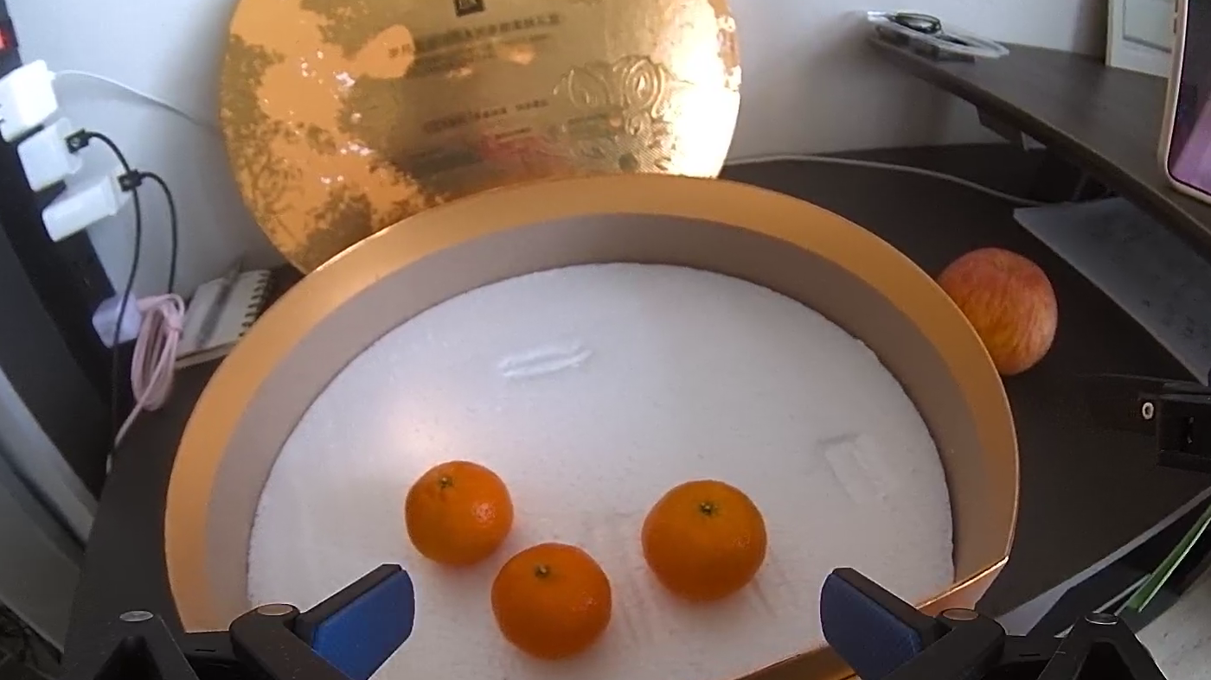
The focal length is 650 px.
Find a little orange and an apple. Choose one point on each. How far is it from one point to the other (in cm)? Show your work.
Little orange: at (707, 535), depth ≈ 23.5 cm
Apple: at (1004, 296), depth ≈ 31.1 cm
Offset across the image ≈ 21.6 cm
Depth offset = 31.1 − 23.5 = 7.6 cm
Total distance = √(offset across the image² + depth offset²) = √(21.6² + 7.6²) = 22.9 cm
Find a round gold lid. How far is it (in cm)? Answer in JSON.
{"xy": [432, 43], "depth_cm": 35.3}
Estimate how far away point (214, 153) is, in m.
0.427
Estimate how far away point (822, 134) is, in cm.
58.0
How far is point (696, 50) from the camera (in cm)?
39.4
